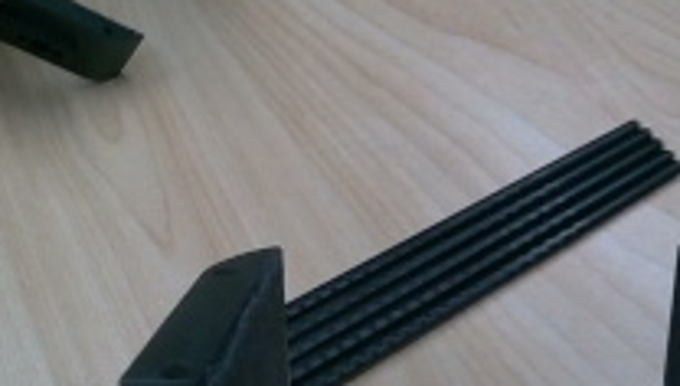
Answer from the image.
farther object (the spot at (x=158, y=21) | the spot at (x=505, y=328)): spot at (x=158, y=21)
the strip @ (x=446, y=273) distance from viewpoint (meters): 0.190
depth of the spot at (x=230, y=129) (meters): 0.235
the spot at (x=256, y=220) depth value (meters): 0.212
spatial distance the strip @ (x=446, y=273) to the spot at (x=230, y=129) (meters): 0.088
Euclidean the spot at (x=158, y=21)–the spot at (x=642, y=37) (meters): 0.170
more distant: the spot at (x=642, y=37) or the spot at (x=635, y=312): spot at (x=642, y=37)
